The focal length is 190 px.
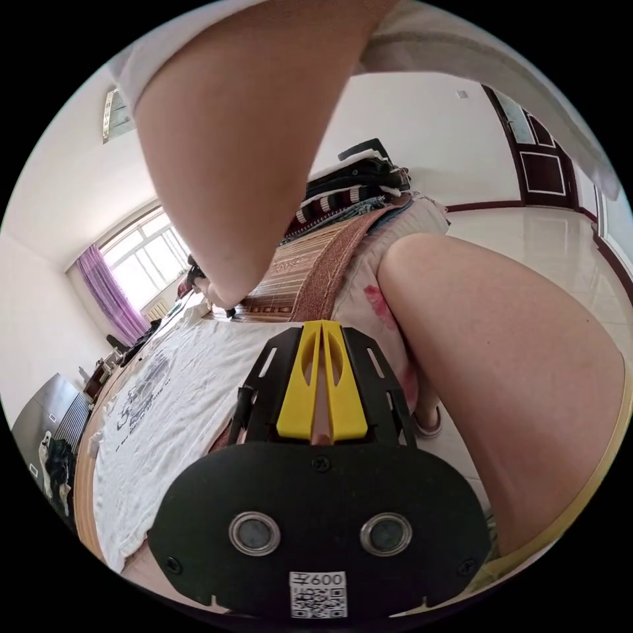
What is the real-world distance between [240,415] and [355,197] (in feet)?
1.92

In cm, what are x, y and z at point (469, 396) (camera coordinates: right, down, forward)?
(12.1, 6.0, 11.5)

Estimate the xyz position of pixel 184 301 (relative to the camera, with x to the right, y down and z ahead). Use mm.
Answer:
(-913, -140, 1074)

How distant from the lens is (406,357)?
0.22m

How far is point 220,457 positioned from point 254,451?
0.46 inches

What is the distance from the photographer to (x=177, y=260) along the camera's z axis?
10.596ft

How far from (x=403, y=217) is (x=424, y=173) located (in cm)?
223.6

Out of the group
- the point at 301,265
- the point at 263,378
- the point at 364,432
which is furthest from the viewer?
the point at 301,265

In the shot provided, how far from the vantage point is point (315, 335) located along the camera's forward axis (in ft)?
0.38

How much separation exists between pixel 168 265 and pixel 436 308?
15.074ft

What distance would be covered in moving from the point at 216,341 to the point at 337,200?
503 mm

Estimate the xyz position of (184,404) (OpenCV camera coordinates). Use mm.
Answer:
(-197, 120, 215)

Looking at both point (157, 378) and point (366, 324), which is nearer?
point (366, 324)

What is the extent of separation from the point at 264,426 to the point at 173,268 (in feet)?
14.93

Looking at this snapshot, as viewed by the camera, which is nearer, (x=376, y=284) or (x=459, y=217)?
(x=376, y=284)

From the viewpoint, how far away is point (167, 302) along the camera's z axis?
3.08 metres

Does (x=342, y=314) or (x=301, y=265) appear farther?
(x=301, y=265)

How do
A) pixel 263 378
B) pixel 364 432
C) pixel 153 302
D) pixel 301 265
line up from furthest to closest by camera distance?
pixel 153 302, pixel 301 265, pixel 263 378, pixel 364 432

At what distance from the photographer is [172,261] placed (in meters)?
3.15

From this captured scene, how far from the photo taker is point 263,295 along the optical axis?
0.35 m

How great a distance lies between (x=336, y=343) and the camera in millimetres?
107

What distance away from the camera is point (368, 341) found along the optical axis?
106mm

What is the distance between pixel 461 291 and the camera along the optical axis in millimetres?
135
